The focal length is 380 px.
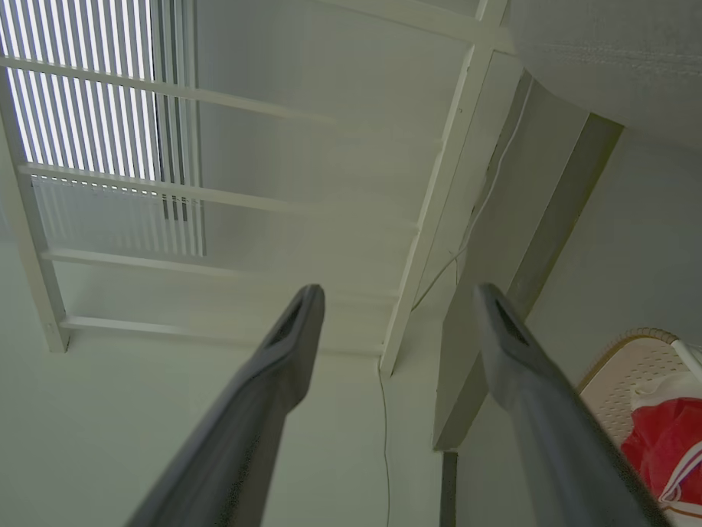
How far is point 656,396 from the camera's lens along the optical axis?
38.5 cm

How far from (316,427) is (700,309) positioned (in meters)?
0.83

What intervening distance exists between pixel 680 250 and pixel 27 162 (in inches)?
43.43

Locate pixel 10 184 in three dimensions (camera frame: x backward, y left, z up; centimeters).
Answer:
(-74.2, 64.3, 15.0)

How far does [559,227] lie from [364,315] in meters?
0.55

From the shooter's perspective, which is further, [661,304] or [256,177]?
[256,177]

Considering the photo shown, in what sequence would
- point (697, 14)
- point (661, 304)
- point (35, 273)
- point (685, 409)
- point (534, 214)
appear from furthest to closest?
1. point (35, 273)
2. point (534, 214)
3. point (661, 304)
4. point (685, 409)
5. point (697, 14)

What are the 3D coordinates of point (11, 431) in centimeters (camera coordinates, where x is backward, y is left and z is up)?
(-86.3, 75.2, -37.4)

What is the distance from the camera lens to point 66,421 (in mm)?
883

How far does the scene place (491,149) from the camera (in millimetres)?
885

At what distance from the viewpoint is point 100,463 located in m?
0.87

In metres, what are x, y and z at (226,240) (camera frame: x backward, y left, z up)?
(-1.032, 0.327, 0.060)

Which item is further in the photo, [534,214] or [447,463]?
[447,463]

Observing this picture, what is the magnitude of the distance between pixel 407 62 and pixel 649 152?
52.2 cm

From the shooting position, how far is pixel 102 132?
2.508 ft

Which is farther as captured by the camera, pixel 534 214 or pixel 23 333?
pixel 23 333

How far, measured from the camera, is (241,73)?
0.82 metres

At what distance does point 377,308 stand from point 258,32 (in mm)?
699

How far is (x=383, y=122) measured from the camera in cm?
88.0

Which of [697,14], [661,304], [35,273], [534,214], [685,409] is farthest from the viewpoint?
[35,273]

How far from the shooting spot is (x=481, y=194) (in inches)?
35.98

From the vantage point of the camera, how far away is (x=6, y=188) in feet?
2.44
